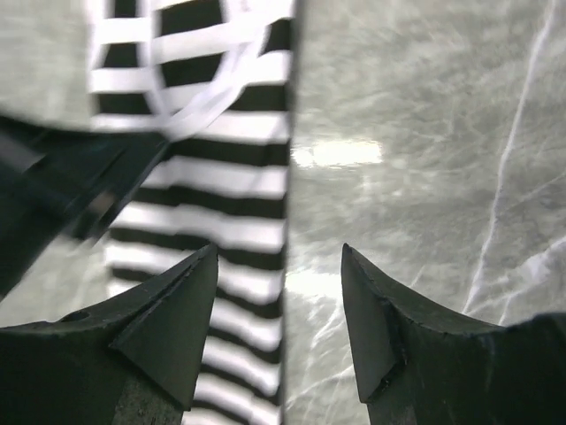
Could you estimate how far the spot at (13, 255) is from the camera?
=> 18.4 cm.
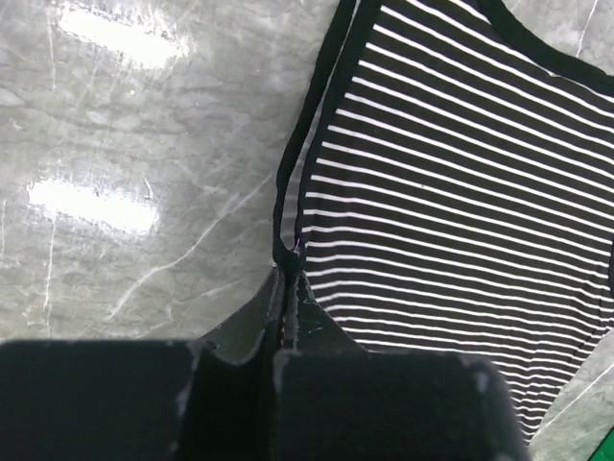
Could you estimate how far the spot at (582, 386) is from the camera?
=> 38.6 cm.
